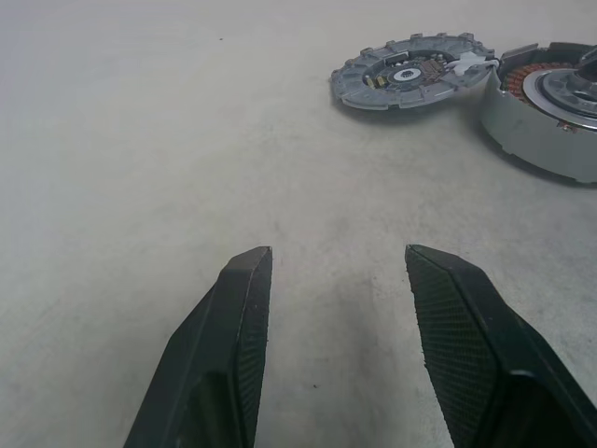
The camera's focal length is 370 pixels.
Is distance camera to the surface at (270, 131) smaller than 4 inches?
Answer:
no
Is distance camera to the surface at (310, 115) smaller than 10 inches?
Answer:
yes
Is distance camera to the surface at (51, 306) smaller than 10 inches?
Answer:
yes
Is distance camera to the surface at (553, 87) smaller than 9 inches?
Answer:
yes
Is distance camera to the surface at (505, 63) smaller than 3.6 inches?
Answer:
no
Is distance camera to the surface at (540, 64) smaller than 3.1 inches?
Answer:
no
